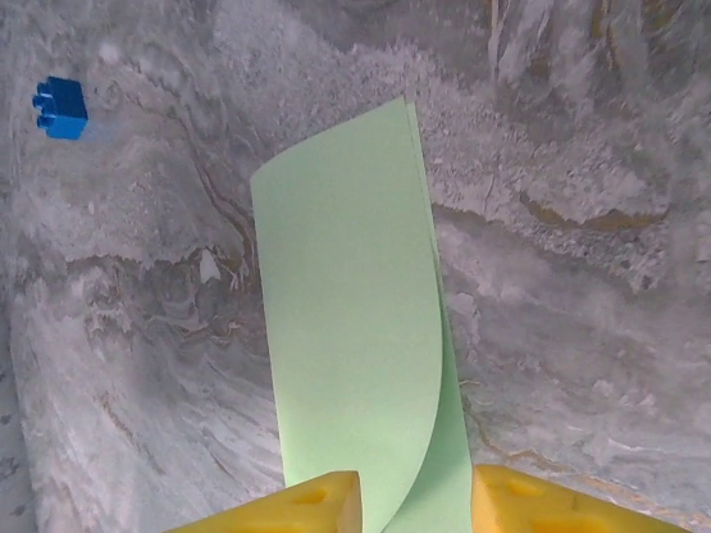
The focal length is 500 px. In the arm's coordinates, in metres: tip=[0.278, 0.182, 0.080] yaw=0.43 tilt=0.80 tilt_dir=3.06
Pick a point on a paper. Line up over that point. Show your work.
Paper: at (347, 317)
Going straight down, the gripper lands at: (572, 410)
Error right in the image ≈ -0.092 m
Error up in the image ≈ 0.021 m
Image right, in the arm's axes = (cos(yaw), sin(yaw)) = (cos(0.43), sin(0.43)) = (0.909, 0.417)
Image up, in the arm's axes = (-sin(yaw), cos(yaw)) = (-0.417, 0.909)
Move = error right × image right + error up × image up = -0.092 × (0.909, 0.417) + 0.021 × (-0.417, 0.909) = (-0.092, -0.019) m
Goal = tip + move = (0.278, 0.182) + (-0.092, -0.019) = (0.186, 0.163) m
Length of the move = √((-0.092)² + (-0.019)²) = 0.094 m
Already lined up (within 0.02 m)? 0.094 ≥ 0.02, so no
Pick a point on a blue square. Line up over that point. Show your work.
Blue square: at (59, 106)
Going straight down, the gripper lands at: (572, 410)
Error right in the image ≈ -0.368 m
Error up in the image ≈ 0.160 m
Image right, in the arm's axes = (cos(yaw), sin(yaw)) = (cos(0.43), sin(0.43)) = (0.909, 0.417)
Image up, in the arm's axes = (-sin(yaw), cos(yaw)) = (-0.417, 0.909)
Move = error right × image right + error up × image up = -0.368 × (0.909, 0.417) + 0.160 × (-0.417, 0.909) = (-0.401, -0.008) m
Goal = tip + move = (0.278, 0.182) + (-0.401, -0.008) = (-0.123, 0.174) m
Length of the move = √((-0.401)² + (-0.008)²) = 0.401 m
Already lined up (within 0.02 m)? 0.401 ≥ 0.02, so no
